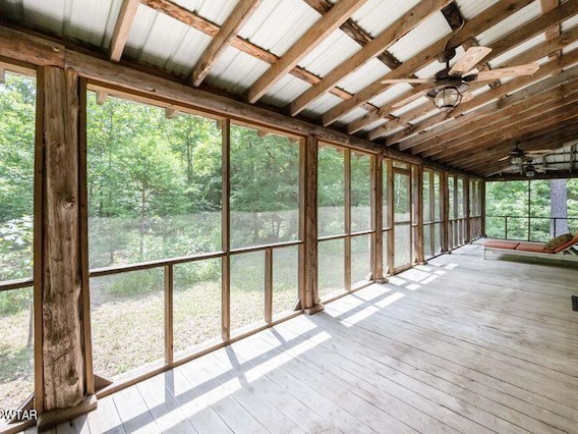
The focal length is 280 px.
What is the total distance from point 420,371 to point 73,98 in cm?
376

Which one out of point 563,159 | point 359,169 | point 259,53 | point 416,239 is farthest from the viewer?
point 563,159

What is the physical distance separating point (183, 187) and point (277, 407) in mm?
2355

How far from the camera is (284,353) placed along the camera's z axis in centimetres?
298

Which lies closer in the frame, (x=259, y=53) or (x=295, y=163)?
(x=259, y=53)

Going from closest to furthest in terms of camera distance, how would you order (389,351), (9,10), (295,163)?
(9,10) → (389,351) → (295,163)

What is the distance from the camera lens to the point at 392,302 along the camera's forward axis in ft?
14.8

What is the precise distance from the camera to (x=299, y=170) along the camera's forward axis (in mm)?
4023

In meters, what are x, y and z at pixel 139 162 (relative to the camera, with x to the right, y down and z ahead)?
(-1.64, -0.60, 2.99)

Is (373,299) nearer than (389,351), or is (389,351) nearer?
(389,351)

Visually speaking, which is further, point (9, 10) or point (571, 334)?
point (571, 334)

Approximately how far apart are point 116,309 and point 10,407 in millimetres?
872

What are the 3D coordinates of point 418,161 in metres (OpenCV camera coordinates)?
(3.18, -1.37, 6.92)

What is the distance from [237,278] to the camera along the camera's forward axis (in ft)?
10.9

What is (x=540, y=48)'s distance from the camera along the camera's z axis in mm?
3278

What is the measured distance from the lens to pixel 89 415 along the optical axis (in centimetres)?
207

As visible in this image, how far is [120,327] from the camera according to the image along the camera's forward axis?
2.47m

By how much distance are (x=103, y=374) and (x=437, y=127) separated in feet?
21.6

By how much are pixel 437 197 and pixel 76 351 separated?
897 cm

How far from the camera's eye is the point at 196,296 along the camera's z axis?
9.98ft

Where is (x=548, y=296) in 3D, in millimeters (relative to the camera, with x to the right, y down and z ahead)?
(4300, 1321, 4746)

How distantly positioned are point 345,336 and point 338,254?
1690 mm

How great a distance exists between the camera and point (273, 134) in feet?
12.7
